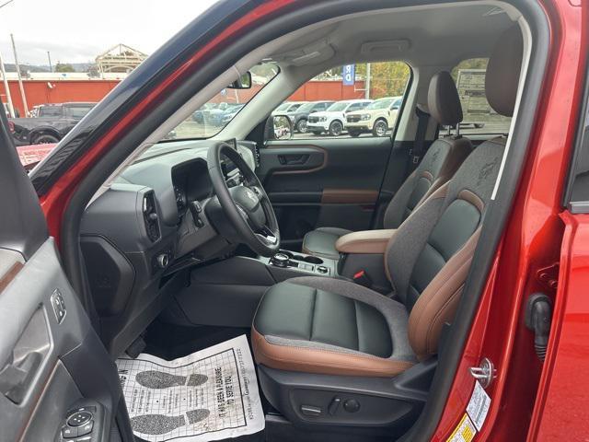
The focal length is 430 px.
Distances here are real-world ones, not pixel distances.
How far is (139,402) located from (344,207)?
175cm

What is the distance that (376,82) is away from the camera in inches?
121

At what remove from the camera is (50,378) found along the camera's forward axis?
65cm

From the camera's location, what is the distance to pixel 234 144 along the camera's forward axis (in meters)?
2.42

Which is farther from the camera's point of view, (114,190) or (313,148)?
(313,148)

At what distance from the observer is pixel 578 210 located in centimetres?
76

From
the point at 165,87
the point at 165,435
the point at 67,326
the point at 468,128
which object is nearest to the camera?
the point at 67,326

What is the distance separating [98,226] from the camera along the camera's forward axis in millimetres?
1237

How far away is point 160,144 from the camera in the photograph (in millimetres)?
2135

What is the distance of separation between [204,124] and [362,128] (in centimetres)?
131

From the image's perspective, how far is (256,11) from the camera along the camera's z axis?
31.6 inches

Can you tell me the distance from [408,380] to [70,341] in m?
0.85

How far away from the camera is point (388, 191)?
2.85m

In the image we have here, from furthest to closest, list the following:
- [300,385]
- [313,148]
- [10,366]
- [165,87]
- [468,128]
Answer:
[313,148], [468,128], [300,385], [165,87], [10,366]

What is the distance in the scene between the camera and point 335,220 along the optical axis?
9.47ft

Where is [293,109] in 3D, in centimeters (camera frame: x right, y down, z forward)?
(-1, -78, 299)

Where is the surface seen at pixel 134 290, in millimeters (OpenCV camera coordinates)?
(-509, 221, 1374)

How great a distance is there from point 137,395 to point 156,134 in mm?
1095

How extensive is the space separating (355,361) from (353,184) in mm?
1827

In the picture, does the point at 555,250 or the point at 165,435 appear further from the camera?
the point at 165,435

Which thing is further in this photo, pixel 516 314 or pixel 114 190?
pixel 114 190

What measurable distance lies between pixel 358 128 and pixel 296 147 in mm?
600

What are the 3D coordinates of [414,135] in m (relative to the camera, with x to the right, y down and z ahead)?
(0.78, -0.55, 2.80)
